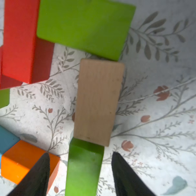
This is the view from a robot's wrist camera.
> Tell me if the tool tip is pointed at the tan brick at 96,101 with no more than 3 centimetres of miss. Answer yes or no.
no
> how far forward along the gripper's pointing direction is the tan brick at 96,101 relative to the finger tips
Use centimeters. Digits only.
0.8
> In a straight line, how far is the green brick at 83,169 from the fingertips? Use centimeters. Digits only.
0.9
